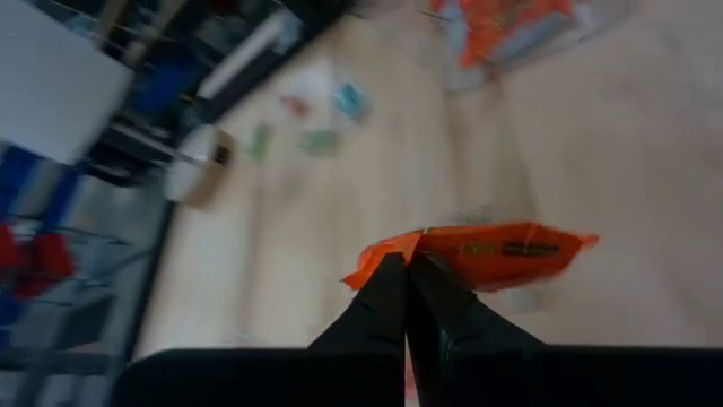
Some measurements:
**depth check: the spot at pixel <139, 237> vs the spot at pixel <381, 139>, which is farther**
the spot at pixel <139, 237>

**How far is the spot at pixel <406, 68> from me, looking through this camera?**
It's roughly 0.37m from the lens.

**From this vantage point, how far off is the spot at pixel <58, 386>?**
Estimated at 2.43m.

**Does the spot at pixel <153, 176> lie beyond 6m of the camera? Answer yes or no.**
No.

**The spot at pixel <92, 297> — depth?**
The camera is 3.46m from the spot at pixel <92, 297>.

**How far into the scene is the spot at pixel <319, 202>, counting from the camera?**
The depth is 0.38m.

